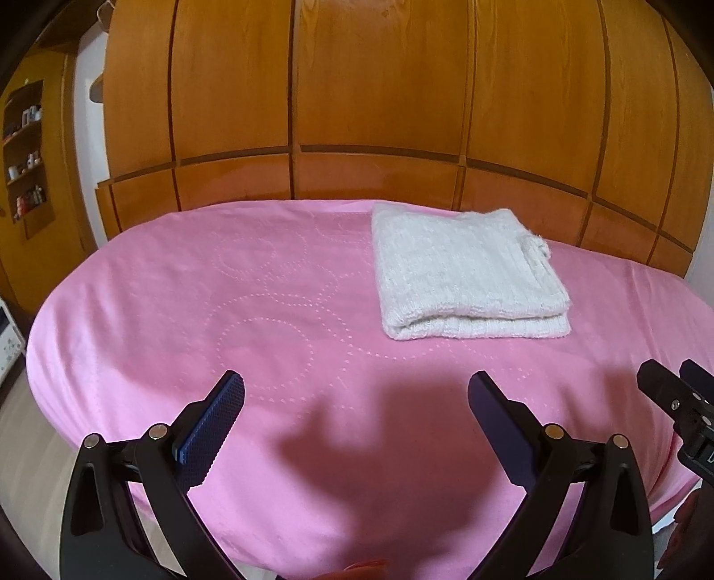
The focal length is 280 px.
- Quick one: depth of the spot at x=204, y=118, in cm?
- approx. 44.8 cm
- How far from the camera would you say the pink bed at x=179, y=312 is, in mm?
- approx. 272 mm
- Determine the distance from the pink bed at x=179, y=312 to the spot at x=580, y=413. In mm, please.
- approx. 428 mm
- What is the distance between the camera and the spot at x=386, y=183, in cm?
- approx. 56.4 cm
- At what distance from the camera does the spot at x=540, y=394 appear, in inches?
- approx. 7.6 in
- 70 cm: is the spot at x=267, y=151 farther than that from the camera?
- no
